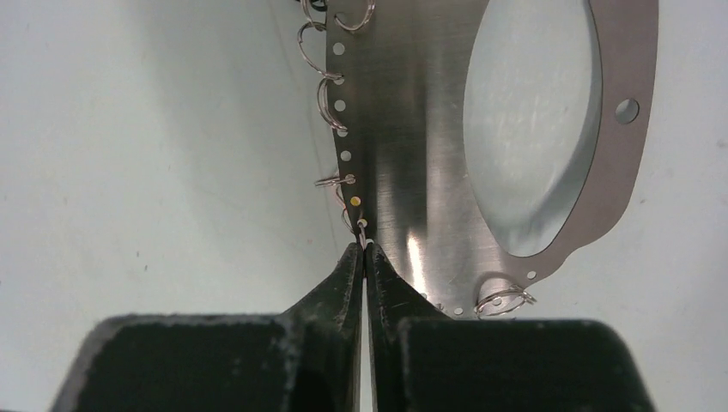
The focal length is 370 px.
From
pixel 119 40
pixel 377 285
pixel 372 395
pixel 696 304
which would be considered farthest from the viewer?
pixel 696 304

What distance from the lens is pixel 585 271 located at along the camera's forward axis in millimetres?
182

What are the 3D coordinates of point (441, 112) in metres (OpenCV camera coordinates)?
(0.031, -0.039, 0.152)

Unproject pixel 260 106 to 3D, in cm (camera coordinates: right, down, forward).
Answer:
(-4.8, -4.5, 16.6)

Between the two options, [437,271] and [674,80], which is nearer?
[674,80]

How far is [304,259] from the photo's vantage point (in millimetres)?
206

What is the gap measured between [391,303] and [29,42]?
205mm

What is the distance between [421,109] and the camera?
0.152 m

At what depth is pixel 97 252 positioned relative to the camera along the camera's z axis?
229 mm

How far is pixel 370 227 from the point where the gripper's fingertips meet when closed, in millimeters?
31

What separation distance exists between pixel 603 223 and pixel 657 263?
0.037 meters

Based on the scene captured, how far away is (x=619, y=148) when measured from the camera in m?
0.150

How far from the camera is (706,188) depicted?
15.4 cm

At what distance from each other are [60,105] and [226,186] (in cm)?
8.9

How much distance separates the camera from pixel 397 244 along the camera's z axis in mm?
182

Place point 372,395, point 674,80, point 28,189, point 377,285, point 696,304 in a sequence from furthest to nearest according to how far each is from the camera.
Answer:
1. point 28,189
2. point 696,304
3. point 674,80
4. point 377,285
5. point 372,395

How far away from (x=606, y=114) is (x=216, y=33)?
0.162 meters

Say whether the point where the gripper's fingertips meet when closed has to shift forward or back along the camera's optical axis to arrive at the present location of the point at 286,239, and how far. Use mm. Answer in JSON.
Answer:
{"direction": "forward", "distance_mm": 51}

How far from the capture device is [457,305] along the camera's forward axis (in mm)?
196

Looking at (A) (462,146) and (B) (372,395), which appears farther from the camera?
(A) (462,146)

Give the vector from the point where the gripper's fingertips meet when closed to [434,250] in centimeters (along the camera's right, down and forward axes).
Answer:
(3.4, 0.4, 3.3)

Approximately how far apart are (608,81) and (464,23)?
0.197 feet

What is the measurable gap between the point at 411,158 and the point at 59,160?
19.0 cm

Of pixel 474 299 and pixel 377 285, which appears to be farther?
pixel 474 299

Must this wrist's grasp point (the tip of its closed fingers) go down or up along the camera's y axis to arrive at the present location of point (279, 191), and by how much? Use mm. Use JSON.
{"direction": "up", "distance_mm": 25}

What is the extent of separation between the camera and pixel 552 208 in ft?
0.554

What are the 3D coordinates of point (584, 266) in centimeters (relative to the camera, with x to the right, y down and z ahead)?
(10.7, 2.9, 18.1)
